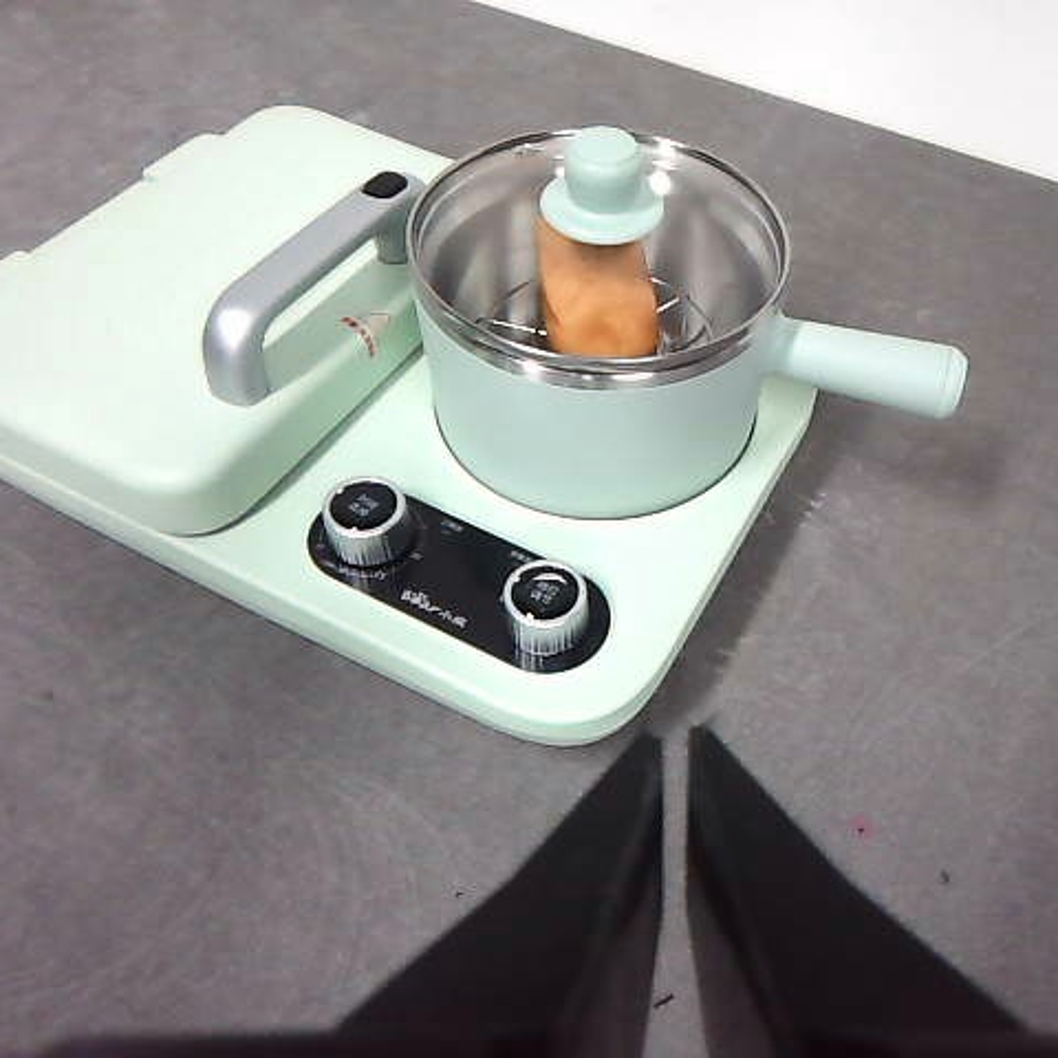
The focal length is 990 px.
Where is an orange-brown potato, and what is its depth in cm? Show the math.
Position in the image: (596, 287)
Opposite edges: (543, 287), (651, 287)
Apparent size = 651 − 543 = 108 px
Real size ≈ 4.5 cm
Distance = focal length × real size / apparent size = 990 × 4.5 / 108 = 41.2 cm
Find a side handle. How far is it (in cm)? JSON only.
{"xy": [371, 210], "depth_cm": 44.4}
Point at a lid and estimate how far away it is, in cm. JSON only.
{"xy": [82, 391], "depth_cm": 41.4}
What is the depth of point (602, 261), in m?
0.401
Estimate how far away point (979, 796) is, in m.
0.431
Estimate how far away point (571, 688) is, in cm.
38.5
